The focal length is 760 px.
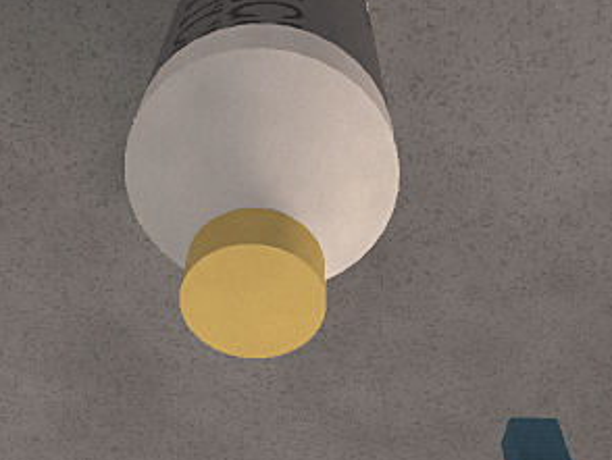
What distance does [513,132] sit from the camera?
1.017 feet

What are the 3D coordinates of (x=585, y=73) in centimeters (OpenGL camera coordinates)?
(10.6, 5.8, -29.7)

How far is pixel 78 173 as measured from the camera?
1.046 ft

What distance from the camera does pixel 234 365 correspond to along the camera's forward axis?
1.244ft

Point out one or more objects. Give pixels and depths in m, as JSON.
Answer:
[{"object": "bottle", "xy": [265, 140], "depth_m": 0.167}]

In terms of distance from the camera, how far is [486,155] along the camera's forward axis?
1.035 ft

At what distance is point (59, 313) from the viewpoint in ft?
1.180

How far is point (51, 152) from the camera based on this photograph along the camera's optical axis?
0.313 metres

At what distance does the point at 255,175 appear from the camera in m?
0.164

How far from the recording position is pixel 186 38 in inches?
7.74
